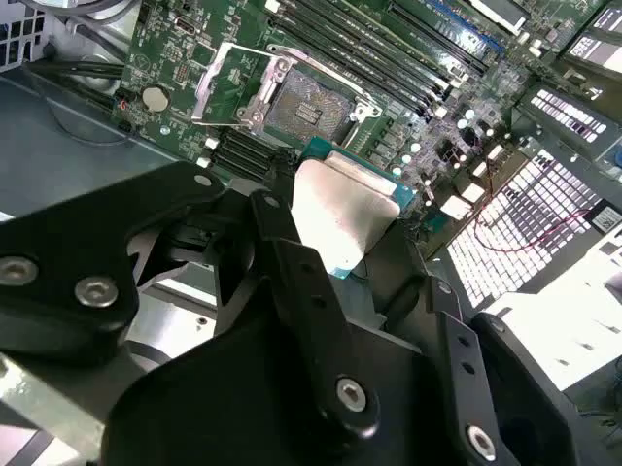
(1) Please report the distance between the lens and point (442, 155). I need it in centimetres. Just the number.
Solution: 33.5
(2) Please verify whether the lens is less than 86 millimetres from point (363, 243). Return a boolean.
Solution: False
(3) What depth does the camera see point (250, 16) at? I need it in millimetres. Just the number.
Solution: 278
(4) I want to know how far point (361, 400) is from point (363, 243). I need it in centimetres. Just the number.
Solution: 9.9
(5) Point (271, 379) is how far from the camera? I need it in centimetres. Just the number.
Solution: 6.6
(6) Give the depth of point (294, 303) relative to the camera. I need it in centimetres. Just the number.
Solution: 7.4
